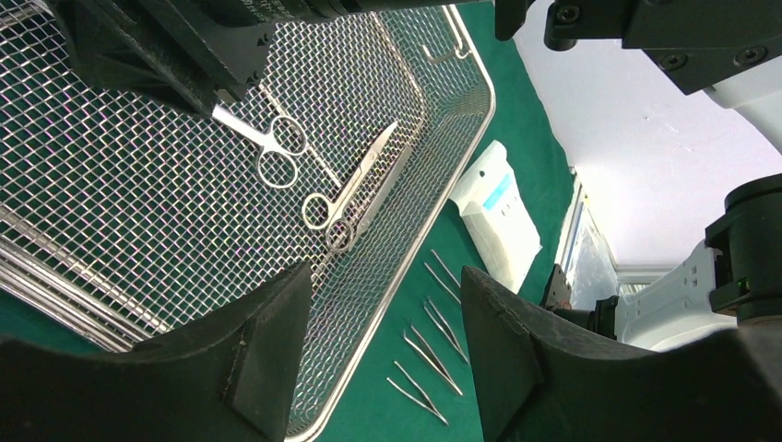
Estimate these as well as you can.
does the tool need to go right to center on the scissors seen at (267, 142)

no

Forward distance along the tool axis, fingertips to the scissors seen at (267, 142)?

approx. 13.3 centimeters

